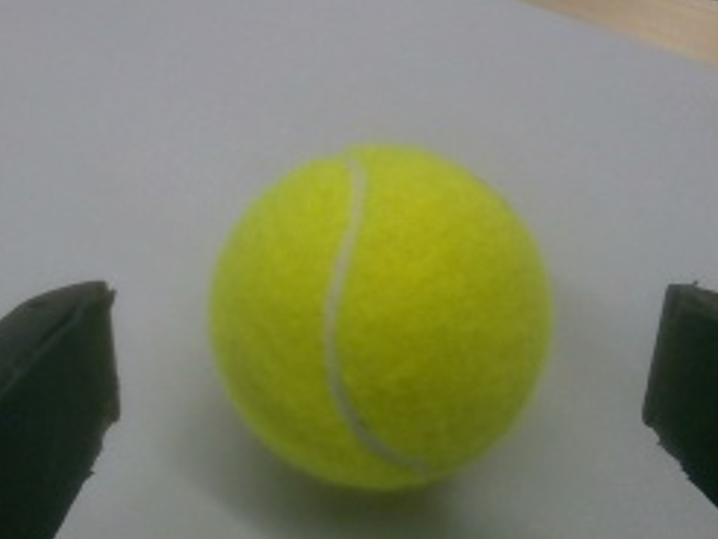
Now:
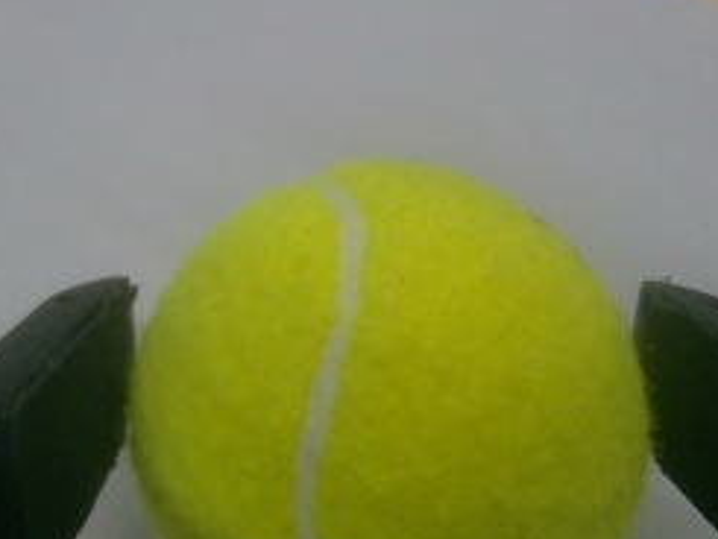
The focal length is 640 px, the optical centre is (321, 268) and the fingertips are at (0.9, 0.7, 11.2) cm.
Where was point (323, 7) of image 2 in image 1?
[332, 45]
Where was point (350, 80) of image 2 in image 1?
[354, 103]
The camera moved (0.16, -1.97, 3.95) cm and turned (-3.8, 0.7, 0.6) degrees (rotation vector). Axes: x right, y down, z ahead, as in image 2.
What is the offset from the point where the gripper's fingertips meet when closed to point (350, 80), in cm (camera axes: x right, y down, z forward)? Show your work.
Match in image 1: (354, 103)
Lens distortion: small
Without the rotation = (354, 103) rotated by (3.8, -0.7, -0.6) degrees = (345, 57)
Disparity in y = 57 - 80 = -23 px
Pixels from centre = 57 - 268 = -211 px
Depth = (focal length * move down - pixels from centre * move ahead) / disparity = (640 * (-1.97) - (-211) * 3.95) / (-23) = (-1260.8 - (-833.45)) / (-23) = -427.35 / (-23) = 18.6 cm
Right of the camera = (x - centre x) * depth / focal length = (350 - 321) * 18.6 / 640 = 0.8 cm
Down from the camera = (y - centre y) * depth / focal length = (80 - 268) * 18.6 / 640 = -5.5 cm
Offset = (right, down, depth) - fingertips = (0.8, -5.5, 18.6) - (0.9, 0.7, 11.2) = (-0.1, -6.2, 7.4) cm
Between the fingers? no
